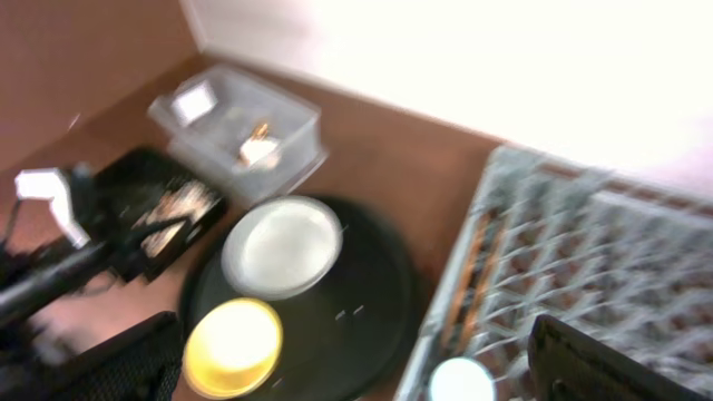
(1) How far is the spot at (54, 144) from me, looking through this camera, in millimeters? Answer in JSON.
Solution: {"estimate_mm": 832}
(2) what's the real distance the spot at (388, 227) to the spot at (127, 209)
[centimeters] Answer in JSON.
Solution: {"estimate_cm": 49.4}
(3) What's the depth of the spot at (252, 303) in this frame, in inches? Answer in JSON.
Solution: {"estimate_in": 19.7}
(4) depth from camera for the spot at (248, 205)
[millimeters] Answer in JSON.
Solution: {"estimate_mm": 673}
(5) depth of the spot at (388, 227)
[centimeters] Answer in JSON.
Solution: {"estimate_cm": 59.9}
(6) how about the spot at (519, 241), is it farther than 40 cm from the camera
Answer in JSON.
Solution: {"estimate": true}
